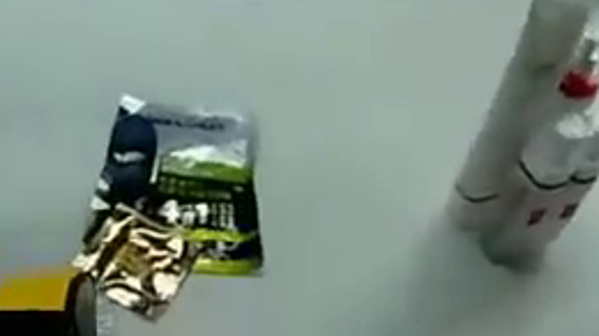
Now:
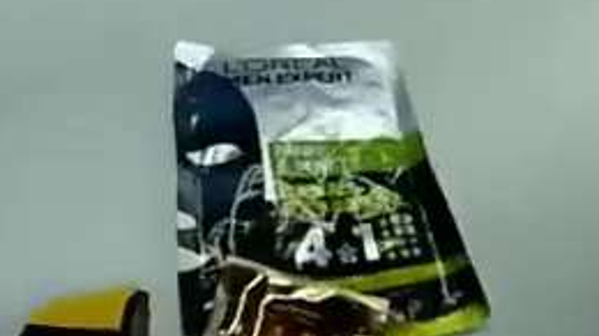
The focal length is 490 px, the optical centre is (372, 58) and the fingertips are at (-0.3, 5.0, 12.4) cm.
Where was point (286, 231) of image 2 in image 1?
[156, 199]
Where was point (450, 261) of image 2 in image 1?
[246, 234]
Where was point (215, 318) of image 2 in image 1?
[100, 231]
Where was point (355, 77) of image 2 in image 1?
[226, 129]
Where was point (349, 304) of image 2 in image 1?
[178, 241]
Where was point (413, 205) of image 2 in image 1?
[236, 201]
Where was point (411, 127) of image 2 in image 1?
[249, 162]
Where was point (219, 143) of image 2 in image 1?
[133, 151]
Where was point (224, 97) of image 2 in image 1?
[143, 129]
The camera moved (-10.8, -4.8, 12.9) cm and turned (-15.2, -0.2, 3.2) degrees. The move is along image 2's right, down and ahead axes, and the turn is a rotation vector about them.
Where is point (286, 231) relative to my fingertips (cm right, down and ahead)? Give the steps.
Same point in image 1: (156, 199)
Lens distortion: too large to triangulate
Depth ≈ 18.8 cm
Right of the camera ≈ -3.5 cm
Down from the camera ≈ 7.0 cm
From the fingertips = (right, down, depth) − fingertips = (-3.5, 7.0, 18.8) − (-0.3, 5.0, 12.4) = (-3.2, 2.0, 6.4) cm
If I closed now, would that point be between the fingertips? no
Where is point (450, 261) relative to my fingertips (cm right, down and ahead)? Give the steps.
Same point in image 1: (246, 234)
Lens distortion: too large to triangulate
Depth ≈ 19.2 cm
Right of the camera ≈ 3.3 cm
Down from the camera ≈ 8.6 cm
From the fingertips = (right, down, depth) − fingertips = (3.3, 8.6, 19.2) − (-0.3, 5.0, 12.4) = (3.6, 3.6, 6.8) cm
If I closed now, would that point be between the fingertips? no
